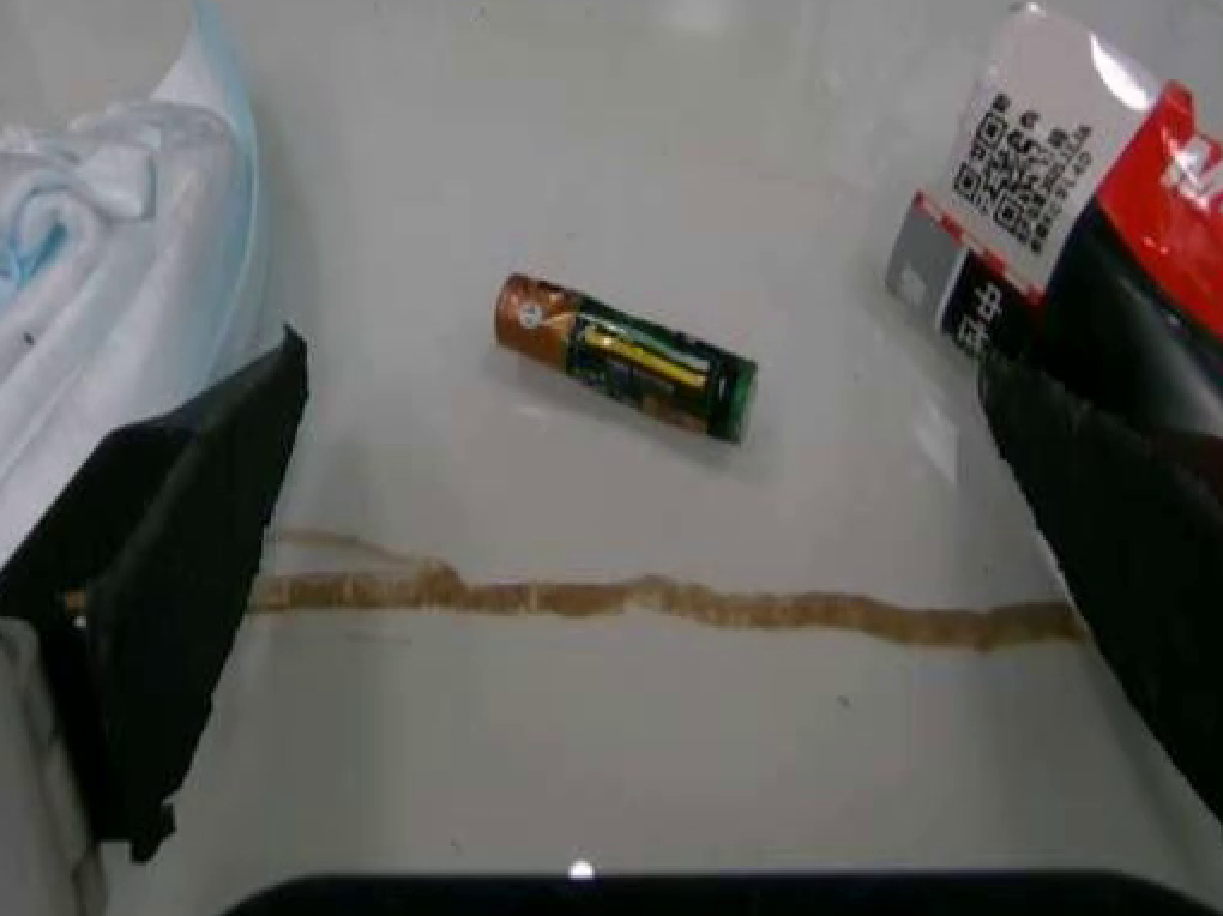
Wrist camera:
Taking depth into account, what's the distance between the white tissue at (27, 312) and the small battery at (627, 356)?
3.9 inches

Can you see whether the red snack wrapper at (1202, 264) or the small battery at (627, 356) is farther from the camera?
the small battery

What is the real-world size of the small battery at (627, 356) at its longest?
1.7 inches

